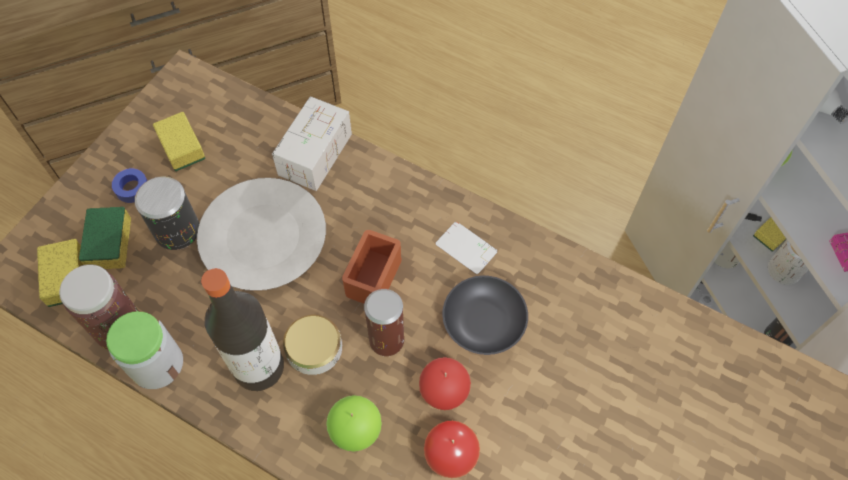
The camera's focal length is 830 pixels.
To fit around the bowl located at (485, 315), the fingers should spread 0.4 ft.
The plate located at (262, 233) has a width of 0.7 ft.
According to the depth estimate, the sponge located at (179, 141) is 4.5 ft from the camera.
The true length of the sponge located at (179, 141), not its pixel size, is 0.3 ft.
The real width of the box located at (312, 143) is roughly 0.3 ft.
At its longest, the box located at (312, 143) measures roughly 0.5 ft.
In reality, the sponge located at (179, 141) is 0.2 ft wide.
